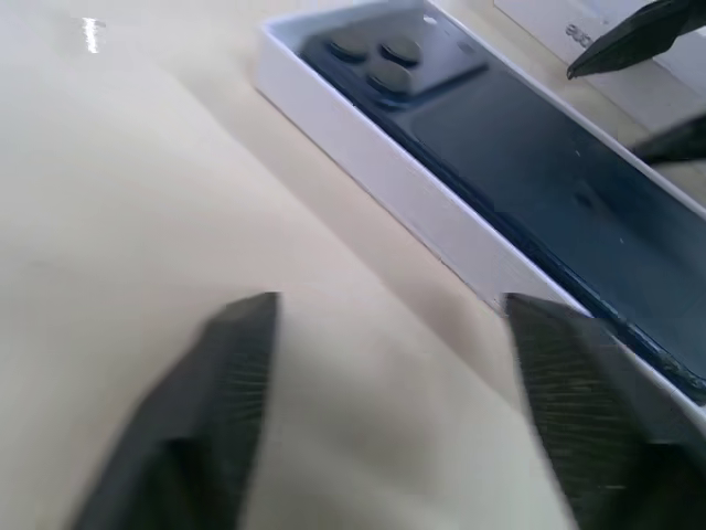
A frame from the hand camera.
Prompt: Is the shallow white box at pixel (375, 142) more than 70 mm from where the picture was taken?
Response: yes

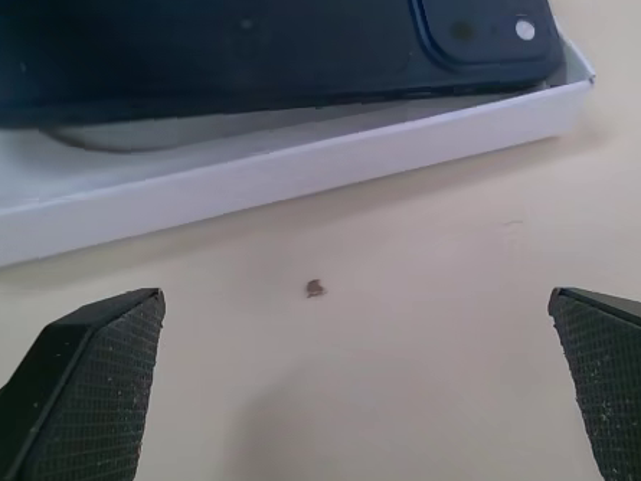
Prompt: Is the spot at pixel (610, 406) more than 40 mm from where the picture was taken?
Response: yes

